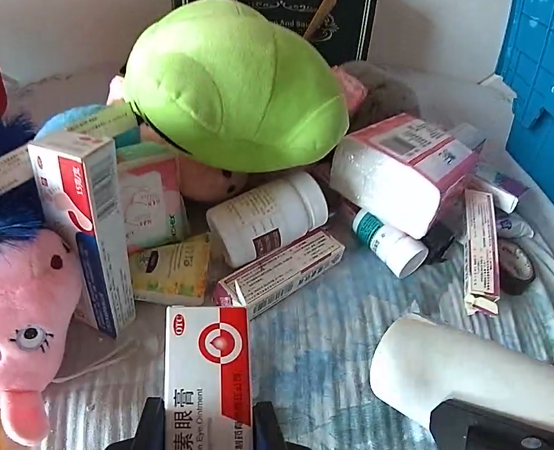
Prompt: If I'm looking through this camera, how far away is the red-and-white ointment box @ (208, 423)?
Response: About 3.8 inches.

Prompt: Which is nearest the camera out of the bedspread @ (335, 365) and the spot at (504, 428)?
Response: The spot at (504, 428).

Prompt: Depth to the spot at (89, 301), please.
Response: About 8.3 inches.

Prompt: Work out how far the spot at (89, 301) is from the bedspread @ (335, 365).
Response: About 6.2 inches.

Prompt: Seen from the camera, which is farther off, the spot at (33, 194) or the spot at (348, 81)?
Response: The spot at (348, 81).

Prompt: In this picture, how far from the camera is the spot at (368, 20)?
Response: About 20.1 inches.

